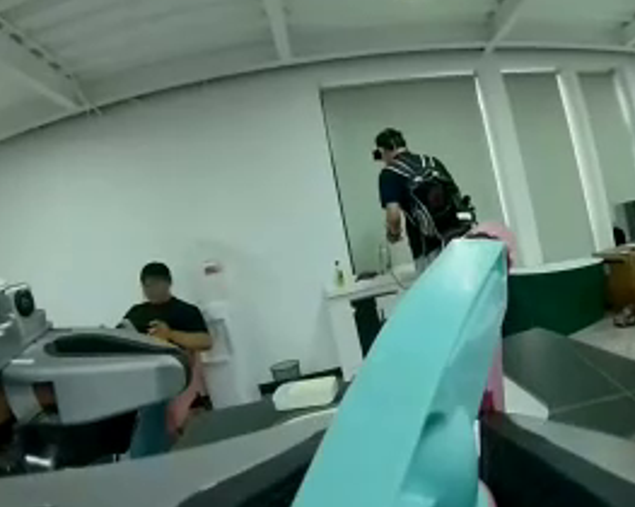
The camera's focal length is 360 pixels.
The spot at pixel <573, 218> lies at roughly 3.13 m from the camera.
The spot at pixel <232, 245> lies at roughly 3.19 m from the camera.
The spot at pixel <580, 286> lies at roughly 2.48 m from the camera.
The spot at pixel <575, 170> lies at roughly 3.13 m from the camera.
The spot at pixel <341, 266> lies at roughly 3.16 m from the camera.
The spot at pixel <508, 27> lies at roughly 2.58 m from the camera.
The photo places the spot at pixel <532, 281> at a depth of 2.45 m.
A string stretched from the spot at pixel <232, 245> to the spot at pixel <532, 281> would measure 2.47 m.
